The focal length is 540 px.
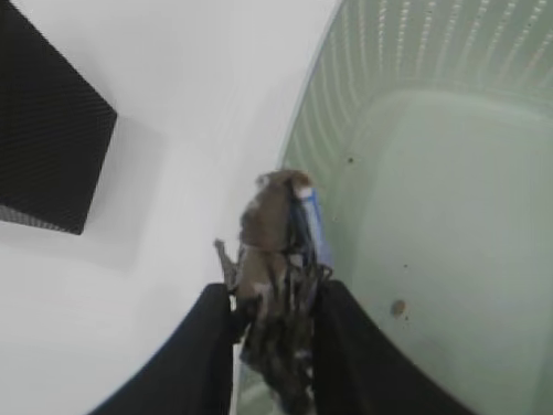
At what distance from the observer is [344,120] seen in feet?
0.87

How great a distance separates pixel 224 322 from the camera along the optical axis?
0.10 m

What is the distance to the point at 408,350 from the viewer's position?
0.820 ft

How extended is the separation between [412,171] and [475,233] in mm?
41

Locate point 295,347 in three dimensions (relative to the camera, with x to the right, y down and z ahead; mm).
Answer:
(4, 28, 111)

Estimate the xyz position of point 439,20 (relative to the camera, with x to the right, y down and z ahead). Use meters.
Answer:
(0.069, -0.079, 0.228)

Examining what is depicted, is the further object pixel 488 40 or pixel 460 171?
pixel 460 171

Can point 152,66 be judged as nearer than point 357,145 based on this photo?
No

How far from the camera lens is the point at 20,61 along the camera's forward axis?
211 mm

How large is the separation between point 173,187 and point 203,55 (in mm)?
77

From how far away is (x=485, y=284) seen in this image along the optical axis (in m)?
0.25

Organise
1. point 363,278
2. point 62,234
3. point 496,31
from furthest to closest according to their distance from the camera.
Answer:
point 62,234 > point 363,278 > point 496,31

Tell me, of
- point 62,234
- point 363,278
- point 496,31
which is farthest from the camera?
point 62,234

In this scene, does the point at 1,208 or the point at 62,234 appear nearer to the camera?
the point at 1,208

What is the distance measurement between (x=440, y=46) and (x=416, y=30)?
17mm

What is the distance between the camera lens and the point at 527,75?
25.1cm

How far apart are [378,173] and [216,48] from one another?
115 millimetres

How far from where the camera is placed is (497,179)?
26.3 cm

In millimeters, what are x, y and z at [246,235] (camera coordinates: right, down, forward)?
(-6, 6, 116)

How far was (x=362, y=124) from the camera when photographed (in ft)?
0.90

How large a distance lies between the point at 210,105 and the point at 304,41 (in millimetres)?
63

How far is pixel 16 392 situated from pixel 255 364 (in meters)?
0.20

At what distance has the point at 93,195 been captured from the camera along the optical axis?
0.29m
